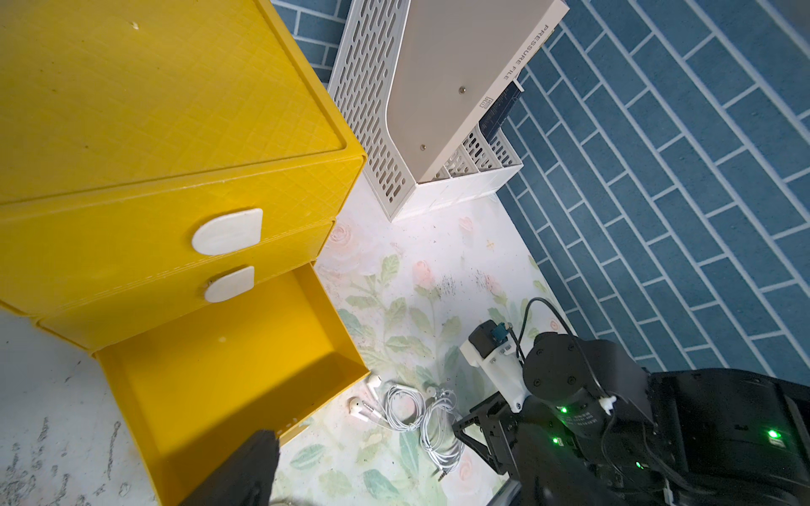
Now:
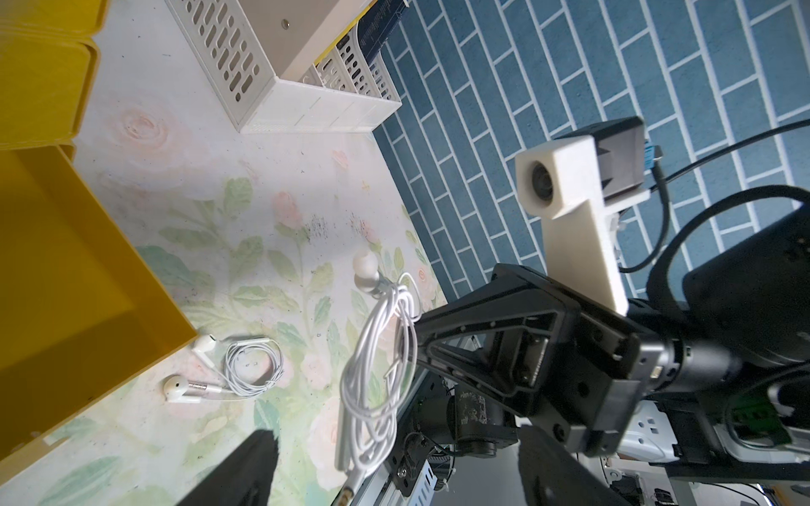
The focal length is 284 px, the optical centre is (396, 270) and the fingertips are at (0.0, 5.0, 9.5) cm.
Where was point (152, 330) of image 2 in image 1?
[342, 365]
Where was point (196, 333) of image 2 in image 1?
[368, 371]
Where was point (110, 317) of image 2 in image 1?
[322, 355]
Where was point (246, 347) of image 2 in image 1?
[400, 391]
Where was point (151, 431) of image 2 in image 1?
[339, 433]
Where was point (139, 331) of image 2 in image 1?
[335, 365]
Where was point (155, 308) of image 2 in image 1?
[345, 350]
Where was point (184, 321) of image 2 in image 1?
[360, 361]
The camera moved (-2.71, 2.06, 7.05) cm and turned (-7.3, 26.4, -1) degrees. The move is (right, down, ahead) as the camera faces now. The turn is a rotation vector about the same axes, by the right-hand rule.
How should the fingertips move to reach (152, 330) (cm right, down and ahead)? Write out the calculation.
In image 1: (342, 365)
Lens distortion: small
With the camera's turn undone = (342, 365) rotated by (7.3, -26.4, 1) degrees = (184, 340)
Disparity in x = 184 - 152 = 32 px
Pixels from centre = 184 - 396 = -212 px
Depth = (focal length × move right - pixels from centre × move ahead) / disparity = (284 × (-2.71) - (-212) × 7.05) / 32 = (-769.64 - (-1494.6)) / 32 = 724.96 / 32 = 22.7 cm
Right of the camera ≈ -19.5 cm
Down from the camera ≈ 4.4 cm
From the fingertips = (right, down, depth) - fingertips = (-19.5, 4.4, 22.7) - (0.0, 5.0, 9.5) = (-19.5, -0.6, 13.2) cm
Would closing now pinch that exact spot? no
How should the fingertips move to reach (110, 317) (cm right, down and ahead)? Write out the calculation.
In image 1: (322, 355)
Lens distortion: small
With the camera's turn undone = (322, 355) rotated by (7.3, -26.4, 1) degrees = (154, 331)
Disparity in x = 154 - 110 = 44 px
Pixels from centre = 154 - 396 = -242 px
Depth = (focal length × move right - pixels from centre × move ahead) / disparity = (284 × (-2.71) - (-242) × 7.05) / 44 = (-769.64 - (-1706.1)) / 44 = 936.46 / 44 = 21.3 cm
Right of the camera ≈ -21.5 cm
Down from the camera ≈ 3.2 cm
From the fingertips = (right, down, depth) - fingertips = (-21.5, 3.2, 21.3) - (0.0, 5.0, 9.5) = (-21.5, -1.8, 11.8) cm
Would closing now pinch that exact spot? no
